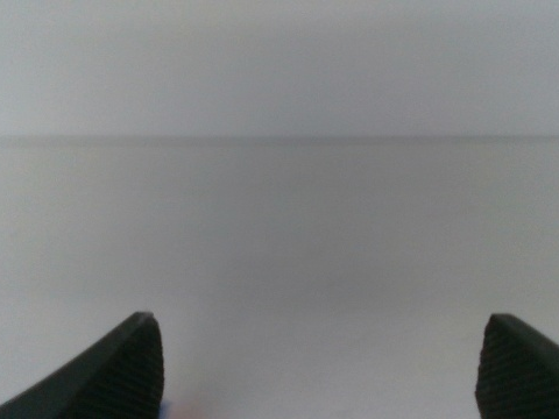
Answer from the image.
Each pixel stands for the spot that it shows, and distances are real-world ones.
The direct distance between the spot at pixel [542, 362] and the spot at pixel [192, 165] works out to 567 millimetres.
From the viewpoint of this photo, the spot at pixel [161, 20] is 520 millimetres away.
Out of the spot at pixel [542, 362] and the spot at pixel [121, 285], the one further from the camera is the spot at pixel [121, 285].
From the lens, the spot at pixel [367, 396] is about 481 millimetres away.
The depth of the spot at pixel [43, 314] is 547 millimetres.
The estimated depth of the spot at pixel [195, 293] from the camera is 548 millimetres.
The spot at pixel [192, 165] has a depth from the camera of 634 millimetres.
